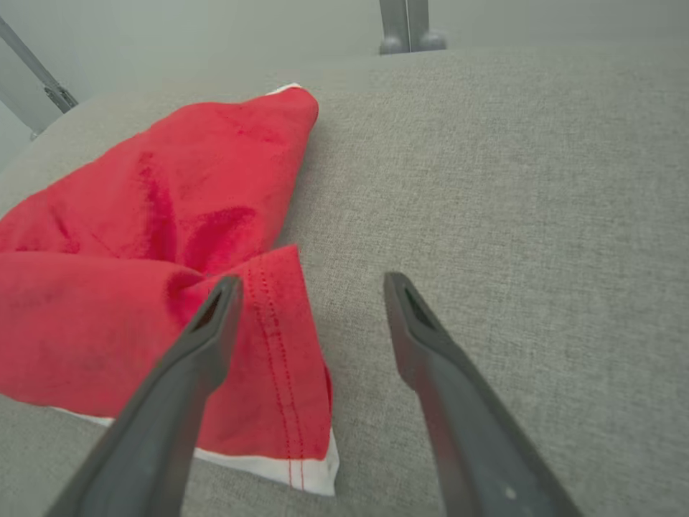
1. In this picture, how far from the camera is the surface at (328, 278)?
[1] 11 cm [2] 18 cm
[2]
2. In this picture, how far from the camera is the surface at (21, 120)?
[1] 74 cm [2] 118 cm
[1]
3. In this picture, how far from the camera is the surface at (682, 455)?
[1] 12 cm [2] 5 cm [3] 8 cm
[1]
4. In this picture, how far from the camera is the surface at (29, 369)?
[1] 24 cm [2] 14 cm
[2]
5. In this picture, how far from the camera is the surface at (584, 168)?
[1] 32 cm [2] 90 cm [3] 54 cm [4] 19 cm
[4]
